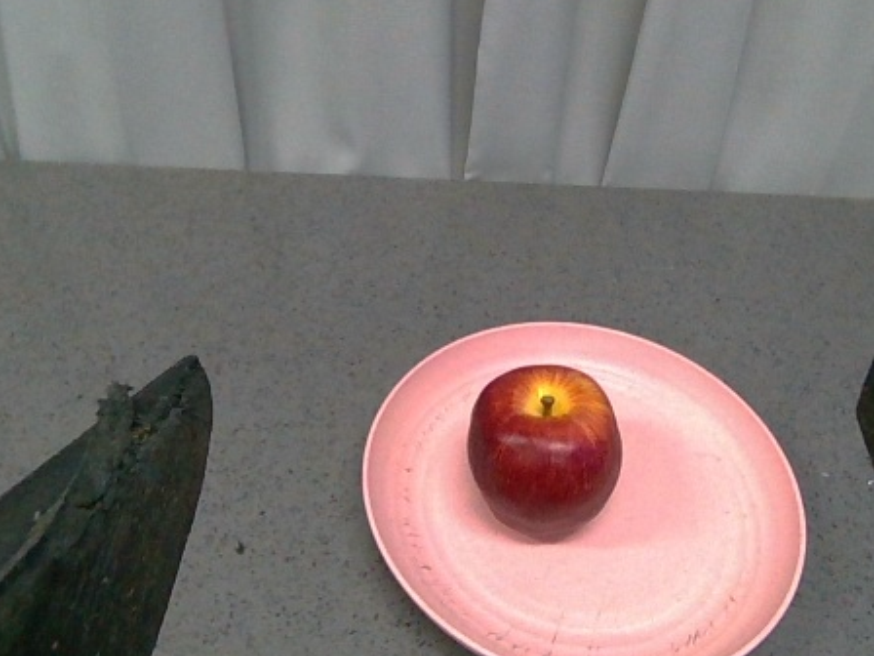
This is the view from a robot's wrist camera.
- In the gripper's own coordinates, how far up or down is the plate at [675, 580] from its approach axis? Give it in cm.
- 27.0 centimeters down
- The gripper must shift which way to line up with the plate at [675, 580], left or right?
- right
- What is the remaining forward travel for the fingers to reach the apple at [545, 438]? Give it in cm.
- 19.1 centimeters
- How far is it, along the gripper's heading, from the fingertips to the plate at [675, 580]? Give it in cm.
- 16.8 centimeters
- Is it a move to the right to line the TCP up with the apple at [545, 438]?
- yes
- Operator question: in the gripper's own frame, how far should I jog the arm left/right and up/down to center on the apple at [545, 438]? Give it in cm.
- 3.2 centimeters right, 19.6 centimeters down
